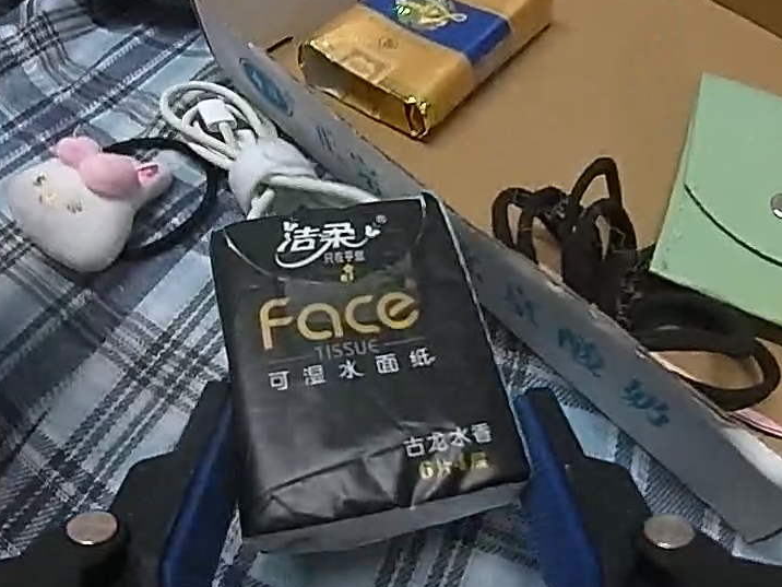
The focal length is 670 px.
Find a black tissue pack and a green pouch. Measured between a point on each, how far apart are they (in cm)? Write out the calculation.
Black tissue pack: pixel (370, 398), depth ≈ 10.9 cm
Green pouch: pixel (777, 201), depth ≈ 17.3 cm
Gap in the image plane ≈ 12.5 cm
Depth gap = 17.3 - 10.9 = 6.4 cm
Distance = √(gap in the image plane² + depth gap²) = √(12.5² + 6.4²) = 14.0 cm
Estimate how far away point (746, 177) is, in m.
0.179
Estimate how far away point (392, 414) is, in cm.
10.7
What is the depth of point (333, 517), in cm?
9.8
